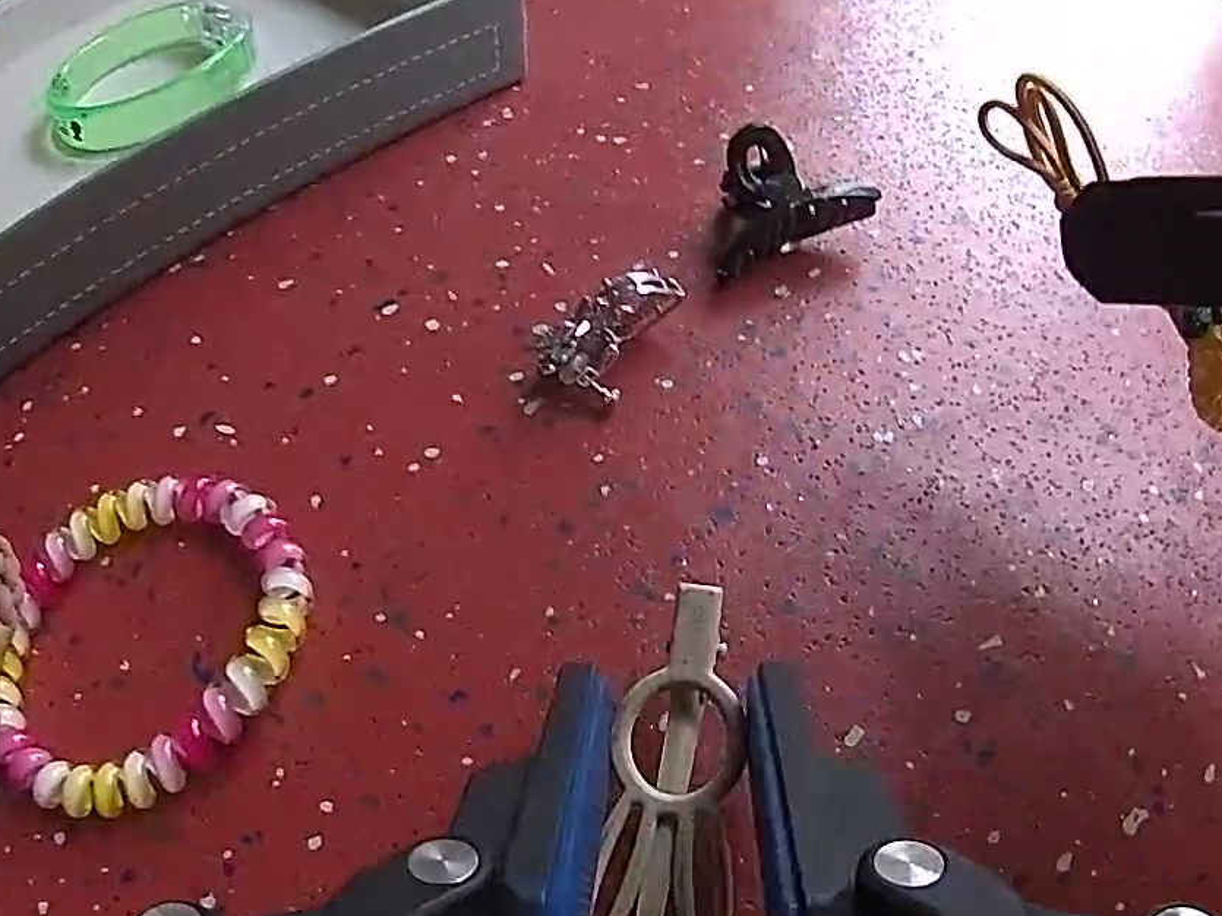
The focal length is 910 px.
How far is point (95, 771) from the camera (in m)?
0.11
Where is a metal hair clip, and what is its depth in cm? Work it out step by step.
Location: (584, 340)
Edges: (560, 387), (638, 267)
Size in the image = sqrt((638 - 560)**2 + (387 - 267)**2) = 143 px
Physical size ~ 2.7 cm
Depth = focal length * physical size / size in the image = 910 * 2.7 / 143 = 17.2 cm
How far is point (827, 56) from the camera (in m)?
0.25
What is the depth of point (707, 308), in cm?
18.3
